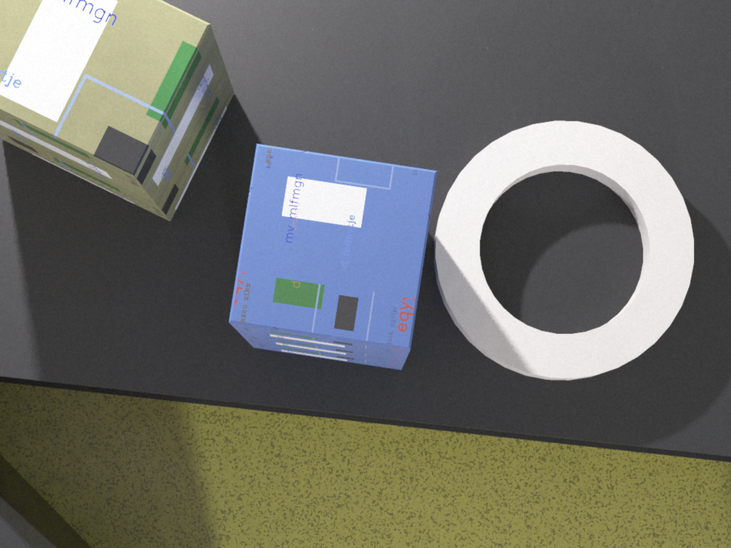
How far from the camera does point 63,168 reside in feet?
3.406

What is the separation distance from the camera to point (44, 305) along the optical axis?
104.0 centimetres

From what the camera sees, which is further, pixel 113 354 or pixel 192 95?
pixel 113 354

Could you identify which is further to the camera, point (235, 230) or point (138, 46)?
point (235, 230)

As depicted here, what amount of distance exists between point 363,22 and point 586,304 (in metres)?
0.165

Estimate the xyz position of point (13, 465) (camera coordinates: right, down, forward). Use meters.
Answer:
(-0.186, 0.101, 1.211)

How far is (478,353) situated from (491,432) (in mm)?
170

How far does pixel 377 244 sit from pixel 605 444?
389 mm

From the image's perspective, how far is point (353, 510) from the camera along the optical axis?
1209mm

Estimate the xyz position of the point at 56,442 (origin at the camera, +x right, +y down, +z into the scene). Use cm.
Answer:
(-16.4, 8.9, 121.2)

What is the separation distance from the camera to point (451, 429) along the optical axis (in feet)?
3.942

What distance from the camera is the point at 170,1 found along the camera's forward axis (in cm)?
105.1

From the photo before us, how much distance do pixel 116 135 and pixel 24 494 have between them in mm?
336

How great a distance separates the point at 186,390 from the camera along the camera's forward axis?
40.83 inches

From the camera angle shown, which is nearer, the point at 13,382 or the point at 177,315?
the point at 177,315

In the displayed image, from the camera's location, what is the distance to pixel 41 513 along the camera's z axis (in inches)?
45.38

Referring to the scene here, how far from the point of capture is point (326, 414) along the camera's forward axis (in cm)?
120.2
